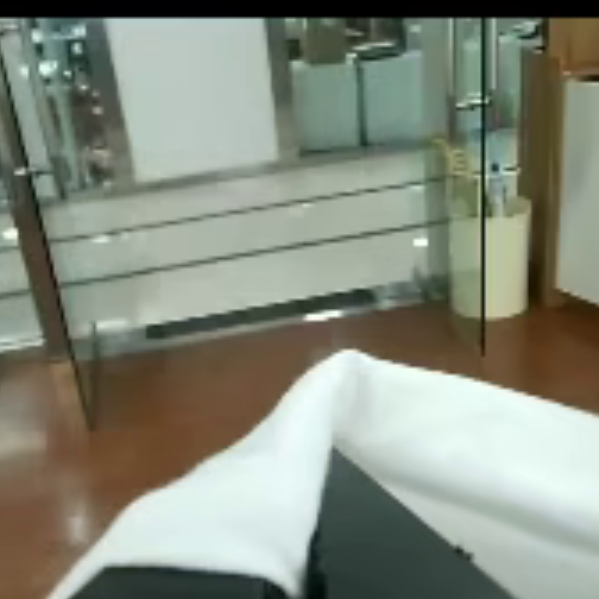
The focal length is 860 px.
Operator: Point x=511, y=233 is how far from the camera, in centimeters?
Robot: Depth: 265.0 cm.
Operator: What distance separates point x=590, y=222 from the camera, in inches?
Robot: 102.2 in.
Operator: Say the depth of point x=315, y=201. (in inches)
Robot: The depth is 101.3 in.
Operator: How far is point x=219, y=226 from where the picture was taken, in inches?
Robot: I'd estimate 100.8 in.
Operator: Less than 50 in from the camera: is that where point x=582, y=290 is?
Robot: no
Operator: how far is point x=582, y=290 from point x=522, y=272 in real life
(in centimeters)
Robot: ~19.7 cm
